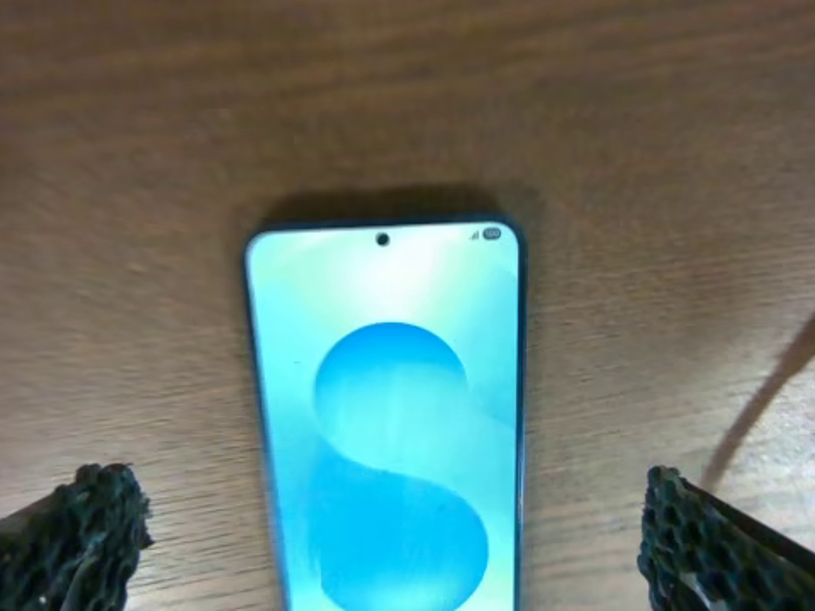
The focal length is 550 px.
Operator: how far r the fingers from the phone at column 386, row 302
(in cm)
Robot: I'd put it at 6.7 centimetres.
